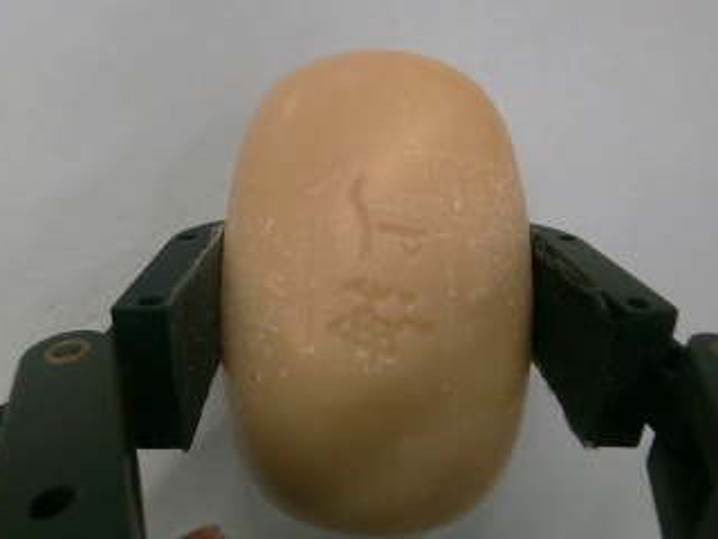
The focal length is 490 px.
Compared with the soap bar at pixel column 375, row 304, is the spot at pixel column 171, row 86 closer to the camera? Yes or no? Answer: No.
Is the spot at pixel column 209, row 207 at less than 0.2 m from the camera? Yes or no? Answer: Yes.
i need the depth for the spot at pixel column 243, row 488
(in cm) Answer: Roughly 11.5 cm from the viewpoint.
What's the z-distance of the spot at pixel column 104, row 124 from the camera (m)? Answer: Roughly 0.127 m from the viewpoint.
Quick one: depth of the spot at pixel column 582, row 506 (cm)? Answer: The depth is 12.0 cm.
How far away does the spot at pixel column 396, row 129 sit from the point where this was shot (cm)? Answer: It's 8.6 cm away.
